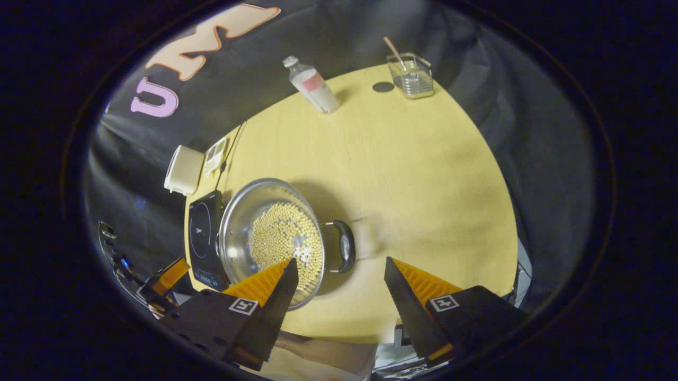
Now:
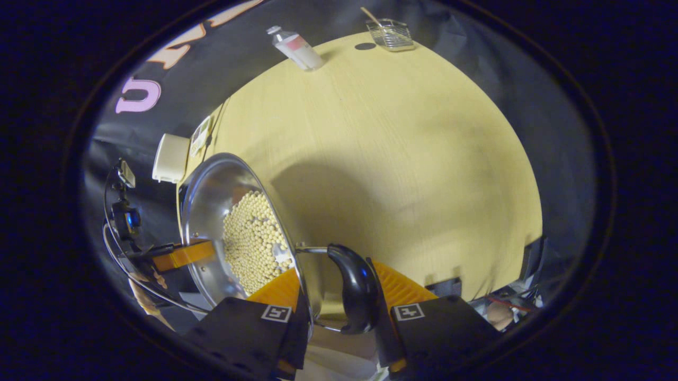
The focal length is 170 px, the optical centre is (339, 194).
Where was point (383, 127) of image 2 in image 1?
[386, 195]
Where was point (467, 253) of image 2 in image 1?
hidden
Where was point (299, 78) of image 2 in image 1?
[313, 119]
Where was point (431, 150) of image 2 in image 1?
[425, 221]
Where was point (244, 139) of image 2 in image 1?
[258, 176]
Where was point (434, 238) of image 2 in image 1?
hidden
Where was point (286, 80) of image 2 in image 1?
[301, 119]
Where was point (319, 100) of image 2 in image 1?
[330, 153]
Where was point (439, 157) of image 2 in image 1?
[431, 228]
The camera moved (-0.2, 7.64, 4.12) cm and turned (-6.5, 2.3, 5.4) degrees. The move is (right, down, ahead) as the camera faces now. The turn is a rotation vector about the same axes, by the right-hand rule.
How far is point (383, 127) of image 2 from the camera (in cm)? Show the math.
In image 1: (386, 195)
Lens distortion: too large to triangulate
Depth by eye ~ 22.9 cm
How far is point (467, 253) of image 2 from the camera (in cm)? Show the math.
In image 1: hidden, so can't triangulate
Depth by eye ~ 16.7 cm
